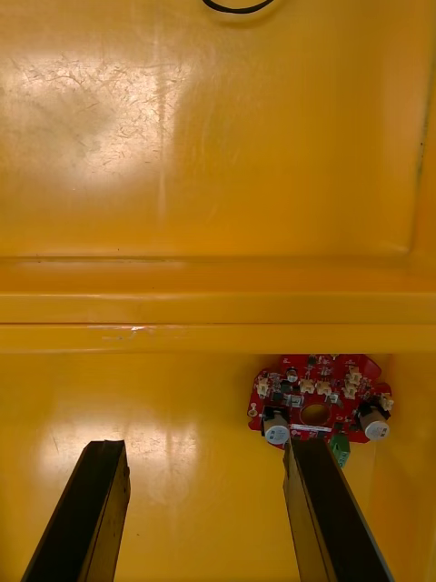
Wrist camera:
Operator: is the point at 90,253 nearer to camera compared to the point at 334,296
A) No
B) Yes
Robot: A) No
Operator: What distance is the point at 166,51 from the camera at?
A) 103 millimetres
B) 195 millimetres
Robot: B) 195 millimetres
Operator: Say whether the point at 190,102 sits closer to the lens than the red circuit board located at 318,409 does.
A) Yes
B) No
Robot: A) Yes
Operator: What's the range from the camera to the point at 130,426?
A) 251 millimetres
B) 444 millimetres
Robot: A) 251 millimetres
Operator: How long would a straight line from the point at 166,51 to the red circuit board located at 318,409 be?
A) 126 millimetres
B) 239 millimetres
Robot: B) 239 millimetres
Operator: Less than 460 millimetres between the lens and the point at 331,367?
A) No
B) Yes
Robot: B) Yes
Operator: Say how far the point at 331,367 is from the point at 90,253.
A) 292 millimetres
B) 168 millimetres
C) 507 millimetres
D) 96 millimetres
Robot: B) 168 millimetres
